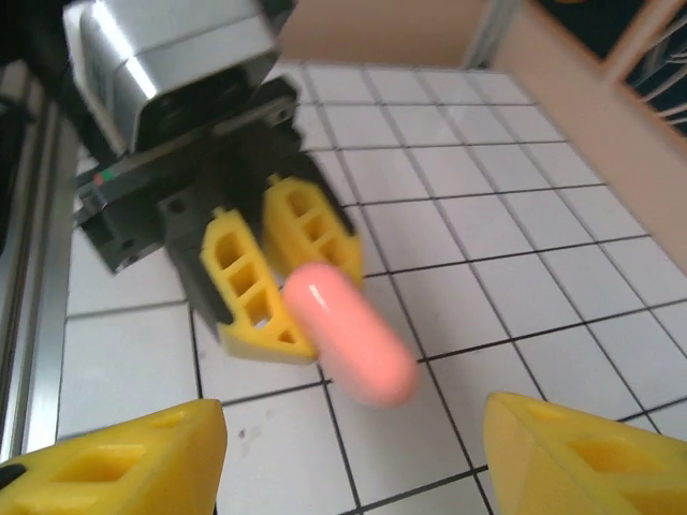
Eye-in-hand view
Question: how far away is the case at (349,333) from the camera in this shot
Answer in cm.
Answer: 14

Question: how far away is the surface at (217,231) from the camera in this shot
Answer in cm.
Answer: 15

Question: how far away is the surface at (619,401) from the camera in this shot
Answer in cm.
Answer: 41

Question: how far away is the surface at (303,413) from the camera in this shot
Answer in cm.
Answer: 34

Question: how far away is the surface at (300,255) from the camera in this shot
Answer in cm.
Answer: 17

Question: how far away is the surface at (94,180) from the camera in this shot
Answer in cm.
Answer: 14

